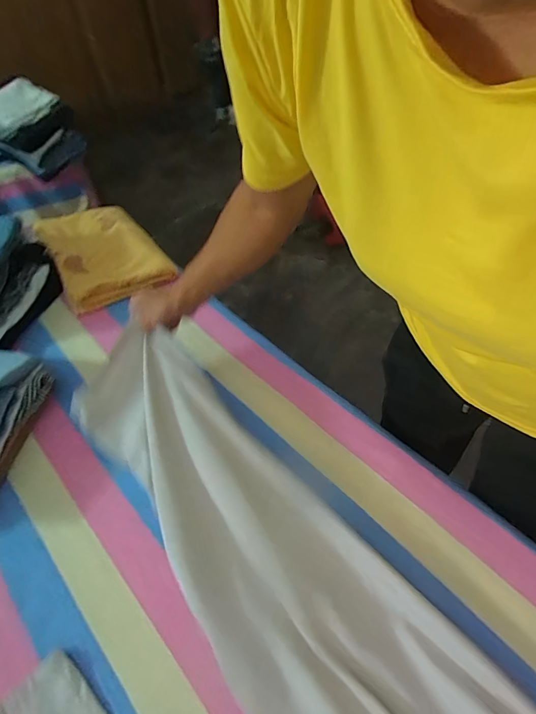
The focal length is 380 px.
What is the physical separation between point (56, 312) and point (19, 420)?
27.6cm

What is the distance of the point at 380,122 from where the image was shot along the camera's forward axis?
20.2 cm

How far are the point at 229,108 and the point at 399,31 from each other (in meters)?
2.660

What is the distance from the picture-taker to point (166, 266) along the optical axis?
824 mm

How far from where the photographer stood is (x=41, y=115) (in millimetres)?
1314

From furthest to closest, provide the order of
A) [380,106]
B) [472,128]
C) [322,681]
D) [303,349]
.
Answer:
[303,349] → [322,681] → [380,106] → [472,128]

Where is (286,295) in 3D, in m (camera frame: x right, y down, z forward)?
(0.069, -0.231, 1.437)

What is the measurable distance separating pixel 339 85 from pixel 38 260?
75.4 cm

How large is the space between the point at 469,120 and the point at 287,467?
1.465 ft

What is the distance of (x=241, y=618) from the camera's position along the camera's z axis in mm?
418

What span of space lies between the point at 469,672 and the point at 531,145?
48.7cm

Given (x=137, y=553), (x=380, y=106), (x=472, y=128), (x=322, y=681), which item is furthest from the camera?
(x=137, y=553)

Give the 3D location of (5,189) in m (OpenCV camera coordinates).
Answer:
(-0.849, -0.541, 1.241)

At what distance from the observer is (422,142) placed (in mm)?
190

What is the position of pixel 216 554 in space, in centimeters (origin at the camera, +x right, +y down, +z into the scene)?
(-6.0, 23.0, 44.7)

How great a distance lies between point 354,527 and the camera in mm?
495

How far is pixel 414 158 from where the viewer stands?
19.9 cm

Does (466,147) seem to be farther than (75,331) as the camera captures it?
No

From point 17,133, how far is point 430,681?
64.90 inches

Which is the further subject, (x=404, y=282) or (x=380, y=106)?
(x=404, y=282)

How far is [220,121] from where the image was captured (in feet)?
7.590

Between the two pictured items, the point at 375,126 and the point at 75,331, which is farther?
the point at 75,331

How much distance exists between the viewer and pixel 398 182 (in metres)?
0.214
